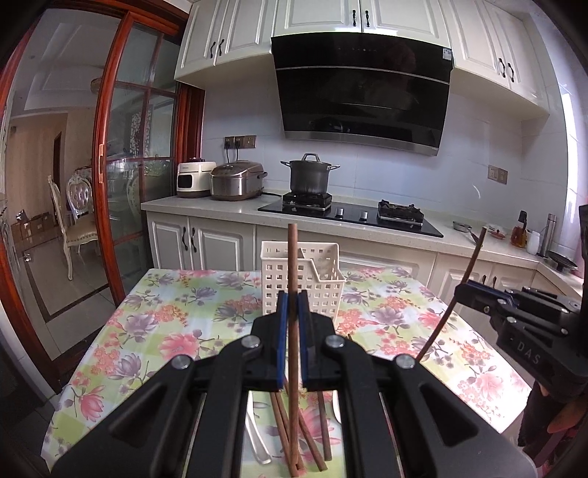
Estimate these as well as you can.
- Which is farther from the spot the photo was taken from, the spot at pixel column 377, row 56 or the spot at pixel column 346, row 188? Answer in a sentence.
- Given the spot at pixel column 377, row 56 and the spot at pixel column 346, row 188, the farther one from the lens is the spot at pixel column 346, row 188.
- How far off is the spot at pixel column 279, row 74 from whoever took this picture? Answer in a sentence.
- Seen from the camera, the spot at pixel column 279, row 74 lies at a depth of 96.0 cm.
- How far from the camera would you say the spot at pixel column 113, row 186 is? Answer in a sentence.
- The estimated depth of the spot at pixel column 113, row 186 from the camera is 103.0 cm.
- Compute the depth of the spot at pixel column 286, row 210 in camera coordinates. Answer in a sentence.
- The camera depth at the spot at pixel column 286, row 210 is 100.8 cm.
- Distance of the spot at pixel column 125, row 130 from the lens? Answer in a sentence.
- The distance from the camera to the spot at pixel column 125, row 130 comes out to 99.1 cm.
